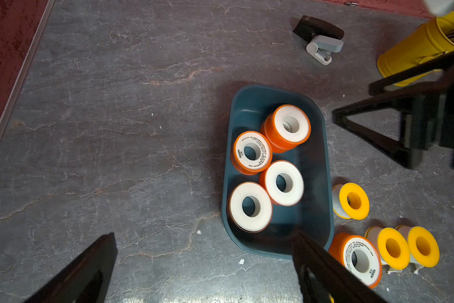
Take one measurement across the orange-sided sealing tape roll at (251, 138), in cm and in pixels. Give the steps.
Physical span ≈ 6.8 cm
Opposite edges: (240, 134), (259, 171)
Span in the image = sqrt((259 - 240)^2 + (171 - 134)^2) = 42 px
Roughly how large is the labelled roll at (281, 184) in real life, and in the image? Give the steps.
Physical span ≈ 6.9 cm
Opposite edges: (268, 194), (300, 172)
Span in the image = sqrt((300 - 268)^2 + (194 - 172)^2) = 39 px
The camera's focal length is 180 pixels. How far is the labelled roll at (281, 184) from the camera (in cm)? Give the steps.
Depth = focal length * physical span / span in the image = 180 * 6.9 / 39 = 31.8 cm
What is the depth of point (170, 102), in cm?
36.1
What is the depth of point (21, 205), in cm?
27.8
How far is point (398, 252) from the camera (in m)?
0.31
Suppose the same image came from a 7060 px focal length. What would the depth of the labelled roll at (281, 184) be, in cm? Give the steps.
Depth = focal length * physical span / span in the image = 7060 * 6.9 / 39 = 1249.1 cm
